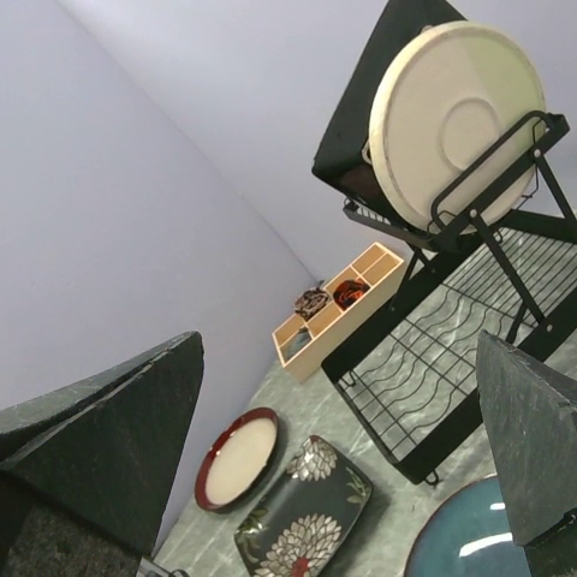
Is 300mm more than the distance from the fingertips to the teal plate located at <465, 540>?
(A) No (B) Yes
A
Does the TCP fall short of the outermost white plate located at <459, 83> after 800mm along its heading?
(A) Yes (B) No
B
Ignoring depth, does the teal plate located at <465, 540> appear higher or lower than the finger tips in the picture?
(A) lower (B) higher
A
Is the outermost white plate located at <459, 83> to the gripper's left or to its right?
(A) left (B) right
B
